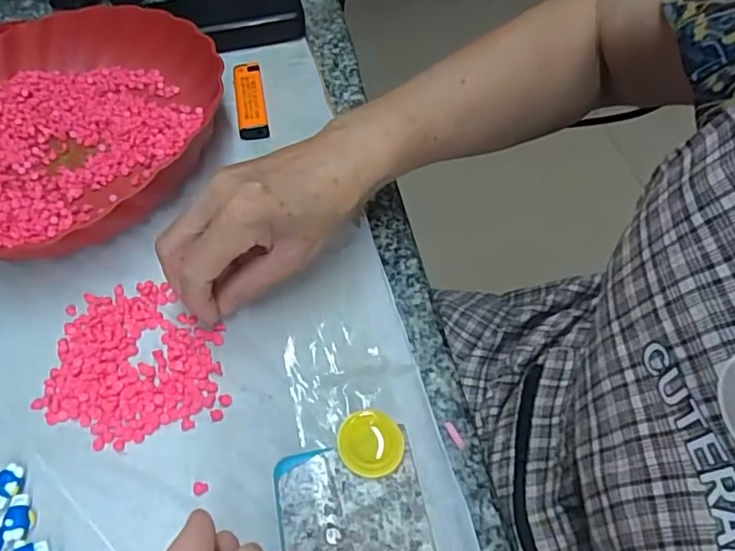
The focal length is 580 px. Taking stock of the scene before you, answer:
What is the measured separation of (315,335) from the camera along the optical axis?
0.352 meters

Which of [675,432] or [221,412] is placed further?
[221,412]

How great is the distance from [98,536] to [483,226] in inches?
22.49

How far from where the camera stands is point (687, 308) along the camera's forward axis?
0.246 metres

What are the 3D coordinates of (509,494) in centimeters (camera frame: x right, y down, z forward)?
(8.5, 13.4, 38.4)

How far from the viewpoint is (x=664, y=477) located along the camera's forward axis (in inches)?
9.58

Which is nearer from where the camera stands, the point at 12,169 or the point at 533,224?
the point at 12,169

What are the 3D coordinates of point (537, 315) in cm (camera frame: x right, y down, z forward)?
(12.8, 2.9, 47.2)

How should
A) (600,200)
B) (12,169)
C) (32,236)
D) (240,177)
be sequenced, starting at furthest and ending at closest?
(600,200), (12,169), (32,236), (240,177)

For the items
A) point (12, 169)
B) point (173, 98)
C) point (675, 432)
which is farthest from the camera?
point (173, 98)

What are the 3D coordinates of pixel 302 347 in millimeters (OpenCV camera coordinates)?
(-40, 42, 347)

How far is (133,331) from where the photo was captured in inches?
13.63

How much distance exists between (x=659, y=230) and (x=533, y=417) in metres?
0.170

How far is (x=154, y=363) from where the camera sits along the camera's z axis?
0.335 metres

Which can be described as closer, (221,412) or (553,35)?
(221,412)

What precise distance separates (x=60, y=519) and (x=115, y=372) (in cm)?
8.0

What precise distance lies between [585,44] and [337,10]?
0.844ft

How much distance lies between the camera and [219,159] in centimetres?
41.6

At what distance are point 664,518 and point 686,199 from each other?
0.124 metres

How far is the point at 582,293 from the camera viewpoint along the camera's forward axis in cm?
47.7

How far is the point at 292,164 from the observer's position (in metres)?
0.320

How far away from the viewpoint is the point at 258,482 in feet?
1.015

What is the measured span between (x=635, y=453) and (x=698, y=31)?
196 millimetres
